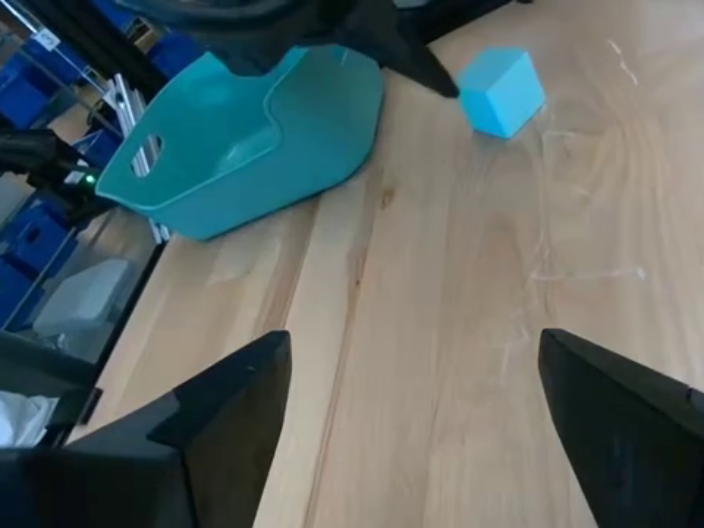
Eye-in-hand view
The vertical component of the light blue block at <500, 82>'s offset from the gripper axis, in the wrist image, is 6 centimeters up.
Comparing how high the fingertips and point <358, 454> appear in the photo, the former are higher.
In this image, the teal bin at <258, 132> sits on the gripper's left.
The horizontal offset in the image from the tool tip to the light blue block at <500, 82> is 5 centimeters right.
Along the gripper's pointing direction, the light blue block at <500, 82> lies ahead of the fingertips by 14 centimeters.
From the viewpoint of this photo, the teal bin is 43 centimeters away.
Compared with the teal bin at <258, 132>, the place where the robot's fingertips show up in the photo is lower.
